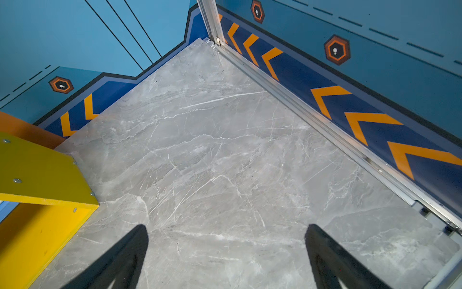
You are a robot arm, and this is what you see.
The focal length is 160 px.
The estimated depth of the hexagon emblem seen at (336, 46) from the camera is 26.1 centimetres.
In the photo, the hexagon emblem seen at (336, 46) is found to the right of the gripper.
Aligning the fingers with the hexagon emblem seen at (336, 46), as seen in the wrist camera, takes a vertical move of 9.6 centimetres up.
